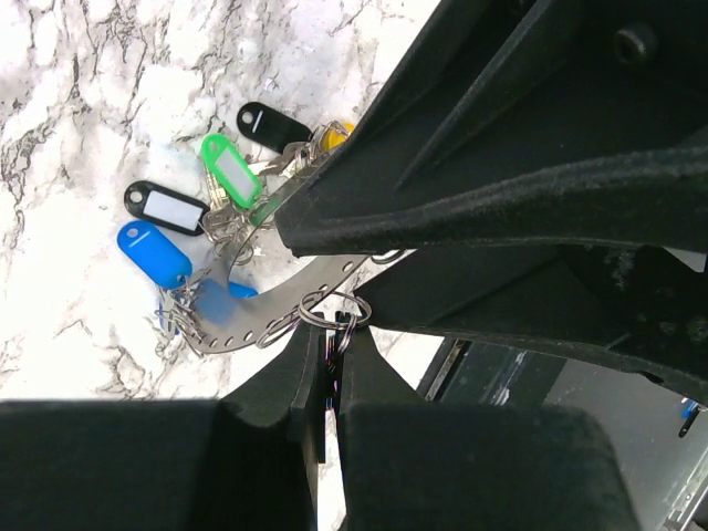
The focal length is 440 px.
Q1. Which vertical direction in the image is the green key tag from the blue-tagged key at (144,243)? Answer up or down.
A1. up

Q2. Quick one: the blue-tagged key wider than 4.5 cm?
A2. no

